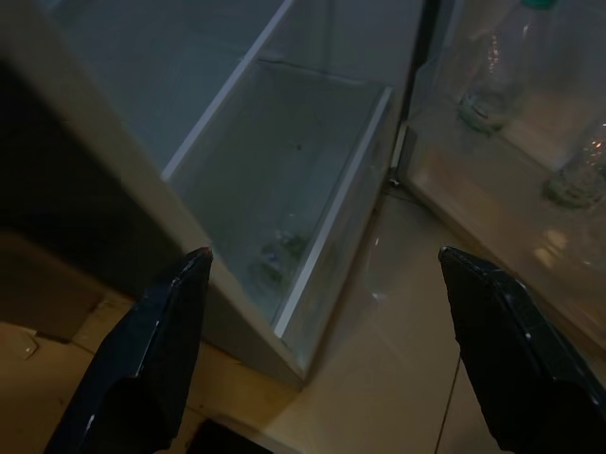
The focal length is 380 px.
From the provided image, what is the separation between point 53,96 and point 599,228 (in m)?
0.500

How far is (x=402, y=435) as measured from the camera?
70.5 centimetres

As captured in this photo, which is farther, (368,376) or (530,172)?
(368,376)

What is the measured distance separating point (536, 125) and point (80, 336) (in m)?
0.946

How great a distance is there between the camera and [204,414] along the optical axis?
750mm

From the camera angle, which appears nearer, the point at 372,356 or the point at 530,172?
the point at 530,172

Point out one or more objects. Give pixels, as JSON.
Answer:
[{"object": "clear crisper drawer", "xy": [312, 142]}]

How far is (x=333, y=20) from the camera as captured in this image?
0.576 metres

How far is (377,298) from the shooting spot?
81.1 cm

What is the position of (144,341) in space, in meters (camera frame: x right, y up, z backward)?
(-0.029, -0.021, -0.069)

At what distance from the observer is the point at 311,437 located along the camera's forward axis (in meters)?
0.717

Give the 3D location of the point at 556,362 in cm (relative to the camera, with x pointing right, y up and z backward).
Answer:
(4.5, -2.4, -6.6)

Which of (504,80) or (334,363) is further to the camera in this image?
(334,363)

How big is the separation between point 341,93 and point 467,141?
272 millimetres

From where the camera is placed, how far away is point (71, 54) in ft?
0.296

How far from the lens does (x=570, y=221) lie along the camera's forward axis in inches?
16.94

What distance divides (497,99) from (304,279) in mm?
327

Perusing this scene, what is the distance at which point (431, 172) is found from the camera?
2.591 ft
